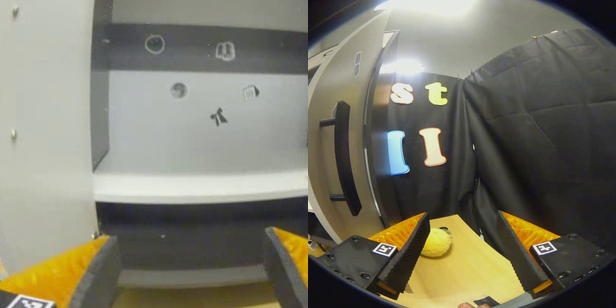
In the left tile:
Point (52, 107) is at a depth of 29.2 cm.
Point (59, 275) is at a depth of 11.7 cm.
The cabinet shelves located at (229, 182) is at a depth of 51.5 cm.
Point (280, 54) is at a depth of 64.7 cm.
